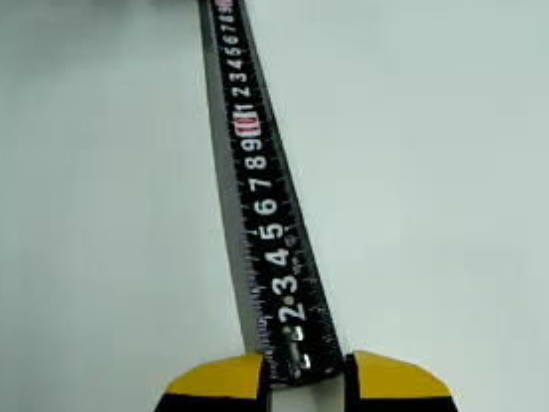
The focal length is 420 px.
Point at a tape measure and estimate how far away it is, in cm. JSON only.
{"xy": [297, 341], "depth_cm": 11.6}
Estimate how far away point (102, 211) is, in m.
0.155
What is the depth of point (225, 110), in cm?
17.9
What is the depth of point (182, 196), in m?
0.164
